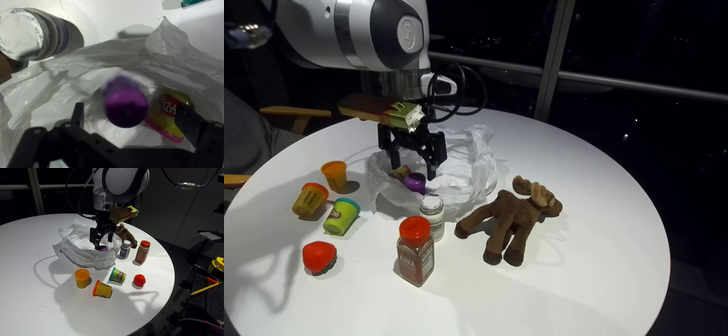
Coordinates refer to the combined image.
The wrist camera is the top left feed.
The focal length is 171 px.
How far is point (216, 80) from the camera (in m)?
0.143
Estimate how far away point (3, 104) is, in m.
0.182
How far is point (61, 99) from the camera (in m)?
0.201
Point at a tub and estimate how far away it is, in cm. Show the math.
Location: (126, 108)
Endpoints: (104, 111), (142, 93)
Size in pixels = sqrt((142 - 104)^2 + (111 - 93)^2) = 42 px
Actual size: about 4.3 cm
Distance = focal length * actual size / size in pixels = 171 * 4.3 / 42 = 17.5 cm
